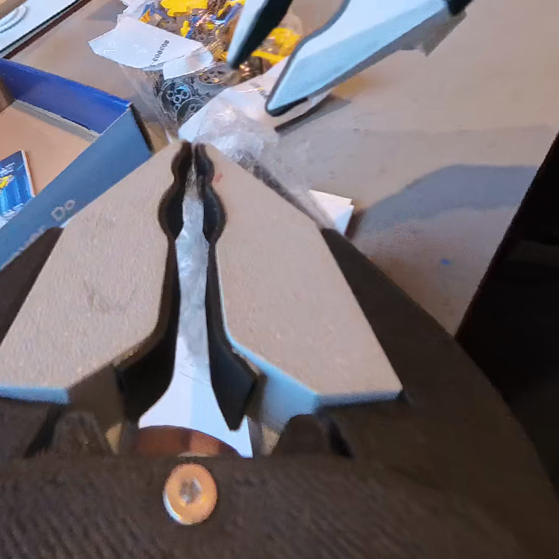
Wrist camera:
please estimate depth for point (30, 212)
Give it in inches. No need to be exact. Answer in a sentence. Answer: The z-distance from the camera to point (30, 212) is 11 in.
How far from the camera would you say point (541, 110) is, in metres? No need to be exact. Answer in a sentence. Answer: The camera is separated from point (541, 110) by 0.34 m.
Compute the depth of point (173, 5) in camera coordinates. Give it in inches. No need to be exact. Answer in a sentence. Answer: From where the picture was taken, point (173, 5) is about 14 in away.
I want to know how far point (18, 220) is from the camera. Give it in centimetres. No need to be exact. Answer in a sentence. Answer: Point (18, 220) is at a depth of 27 cm.
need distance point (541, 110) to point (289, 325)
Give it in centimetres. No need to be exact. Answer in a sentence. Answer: In the real scene, point (541, 110) and point (289, 325) are separated by 34 cm, point to point.
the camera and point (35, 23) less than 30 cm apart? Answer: no
